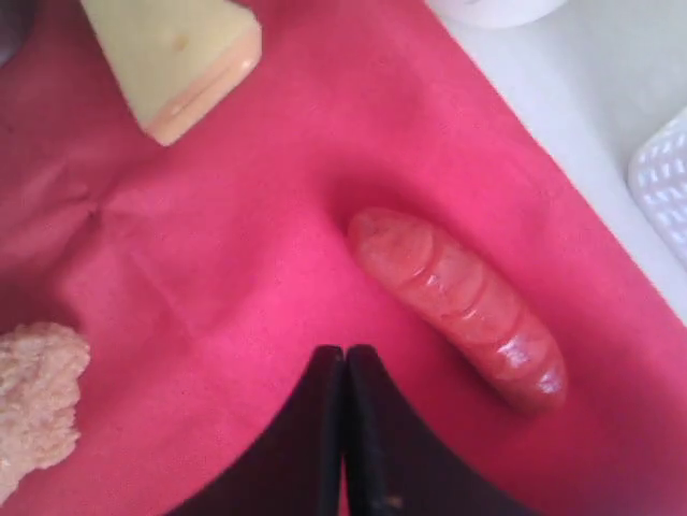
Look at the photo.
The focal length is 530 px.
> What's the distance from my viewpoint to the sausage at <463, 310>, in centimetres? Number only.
17.0
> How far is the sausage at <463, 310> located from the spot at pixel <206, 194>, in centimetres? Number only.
9.8
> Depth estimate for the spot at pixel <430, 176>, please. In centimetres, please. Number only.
19.2
